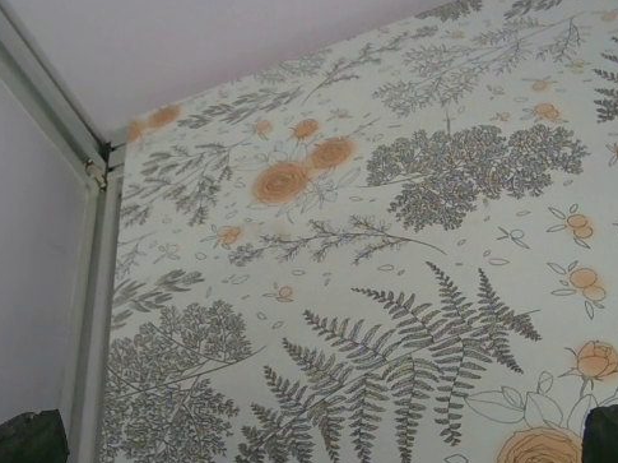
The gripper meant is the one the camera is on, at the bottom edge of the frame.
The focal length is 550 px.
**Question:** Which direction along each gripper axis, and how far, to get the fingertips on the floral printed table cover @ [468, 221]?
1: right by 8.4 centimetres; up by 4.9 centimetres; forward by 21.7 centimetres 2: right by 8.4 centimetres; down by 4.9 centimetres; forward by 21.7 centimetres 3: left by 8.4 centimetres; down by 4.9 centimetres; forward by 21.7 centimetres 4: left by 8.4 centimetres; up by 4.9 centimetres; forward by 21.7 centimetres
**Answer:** 2

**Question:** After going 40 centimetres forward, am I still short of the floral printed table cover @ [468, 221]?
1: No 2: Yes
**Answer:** 1

